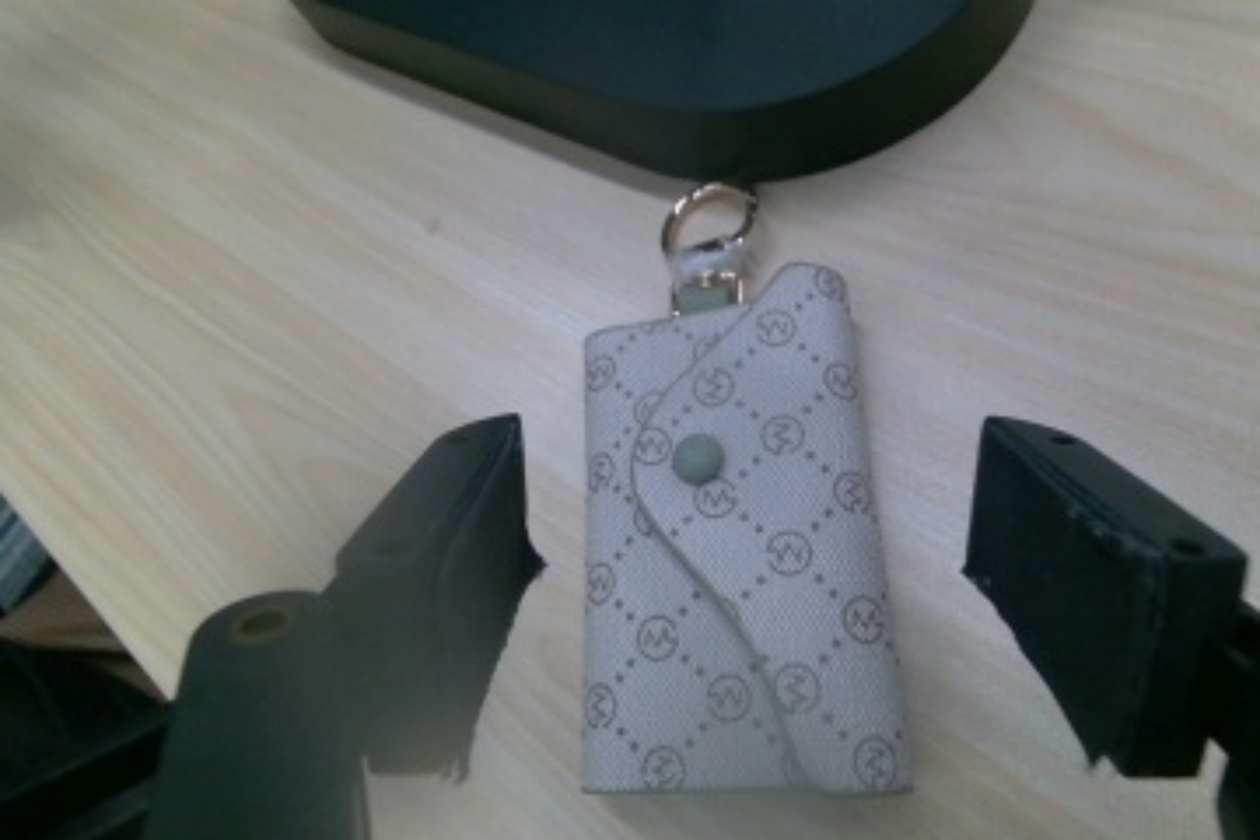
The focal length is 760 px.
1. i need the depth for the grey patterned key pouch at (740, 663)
About 14.5 centimetres
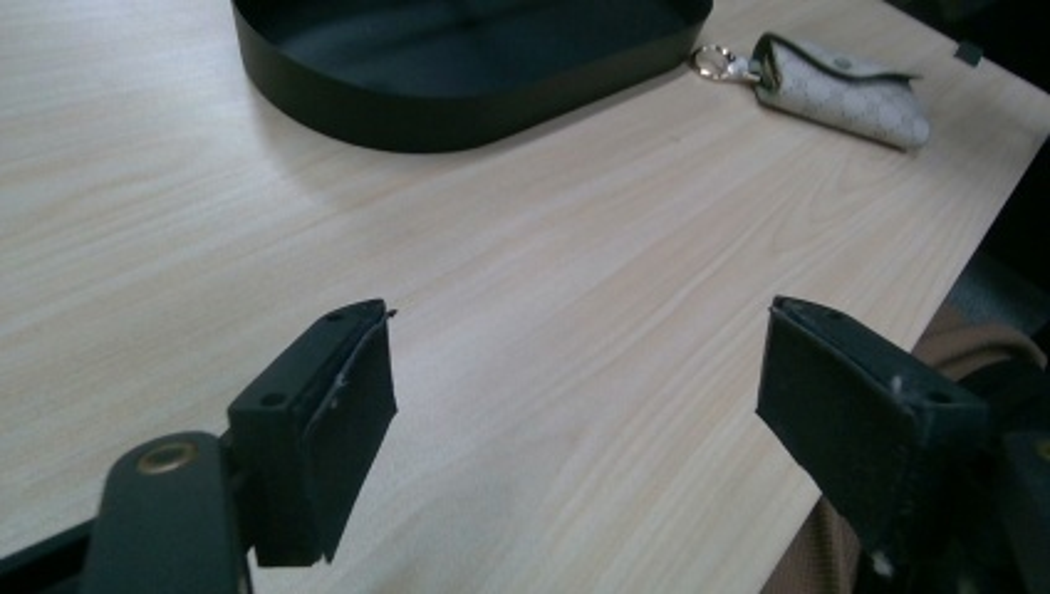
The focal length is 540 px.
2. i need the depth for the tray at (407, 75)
About 26.6 centimetres
